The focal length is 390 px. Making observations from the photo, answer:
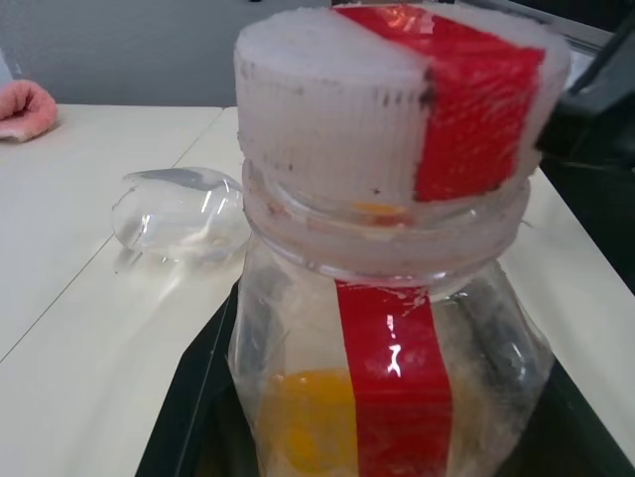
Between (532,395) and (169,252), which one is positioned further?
(169,252)

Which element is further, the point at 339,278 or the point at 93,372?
the point at 93,372

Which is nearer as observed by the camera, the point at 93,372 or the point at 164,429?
the point at 164,429

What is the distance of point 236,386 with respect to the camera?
62mm

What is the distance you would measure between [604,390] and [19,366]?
34.1cm

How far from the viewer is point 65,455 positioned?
0.610ft

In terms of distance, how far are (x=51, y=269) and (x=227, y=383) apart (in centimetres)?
30.2

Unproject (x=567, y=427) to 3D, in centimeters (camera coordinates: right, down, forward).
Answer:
(3.7, 2.8, 5.7)

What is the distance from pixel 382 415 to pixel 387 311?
15 millimetres

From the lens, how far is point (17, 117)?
516mm

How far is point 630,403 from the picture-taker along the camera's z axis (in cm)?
21.1

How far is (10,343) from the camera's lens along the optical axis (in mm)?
242

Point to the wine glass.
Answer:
[180, 213]

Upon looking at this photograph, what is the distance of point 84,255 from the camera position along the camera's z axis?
0.306m

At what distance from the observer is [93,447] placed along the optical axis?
18.9cm

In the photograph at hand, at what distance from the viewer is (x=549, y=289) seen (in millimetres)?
279

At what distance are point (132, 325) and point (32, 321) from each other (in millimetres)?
71

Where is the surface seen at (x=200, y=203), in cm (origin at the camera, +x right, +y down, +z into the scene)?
(-8.6, -2.7, 28.4)
